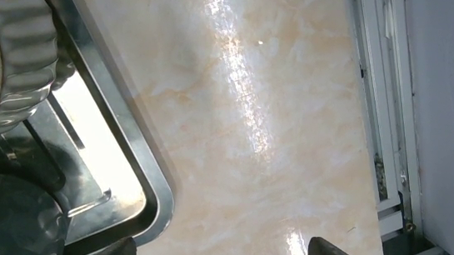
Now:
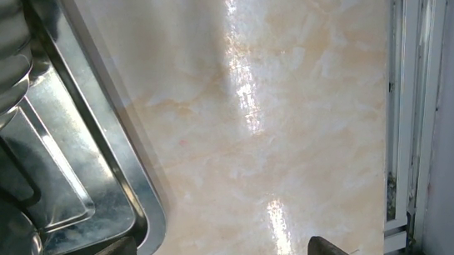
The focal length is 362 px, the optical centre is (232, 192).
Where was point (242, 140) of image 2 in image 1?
[234, 122]
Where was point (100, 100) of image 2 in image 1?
[113, 92]
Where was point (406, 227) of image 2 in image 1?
[400, 207]
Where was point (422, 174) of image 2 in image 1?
[410, 157]
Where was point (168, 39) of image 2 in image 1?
[165, 38]
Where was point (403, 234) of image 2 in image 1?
[398, 214]
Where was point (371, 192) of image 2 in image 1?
[358, 168]
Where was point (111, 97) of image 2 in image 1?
[121, 89]
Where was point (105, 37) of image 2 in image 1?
[115, 39]
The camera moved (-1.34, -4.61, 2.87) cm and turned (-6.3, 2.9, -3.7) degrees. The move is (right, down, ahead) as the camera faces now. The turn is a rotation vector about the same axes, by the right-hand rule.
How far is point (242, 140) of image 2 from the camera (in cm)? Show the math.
Match in image 1: (234, 122)
Lens distortion: small
Corrected for the turn = (234, 122) rotated by (6.3, -2.9, 3.7) degrees = (221, 79)
Disparity in y = 79 - 140 = -61 px
Pixels from centre = 79 - 192 = -113 px
Depth = (focal length * move down - pixels from centre * move ahead) / disparity = (362 * (-4.61) - (-113) * 2.87) / (-61) = (-1668.82 - (-324.31)) / (-61) = -1344.51 / (-61) = 22.0 cm
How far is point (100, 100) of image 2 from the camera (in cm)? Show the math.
Match in image 1: (113, 92)
Lens distortion: small
Corrected for the turn = (113, 92) rotated by (6.3, -2.9, 3.7) degrees = (96, 37)
Disparity in y = 37 - 100 = -63 px
Pixels from centre = 37 - 192 = -155 px
Depth = (focal length * move down - pixels from centre * move ahead) / disparity = (362 * (-4.61) - (-155) * 2.87) / (-63) = (-1668.82 - (-444.85)) / (-63) = -1223.97 / (-63) = 19.4 cm
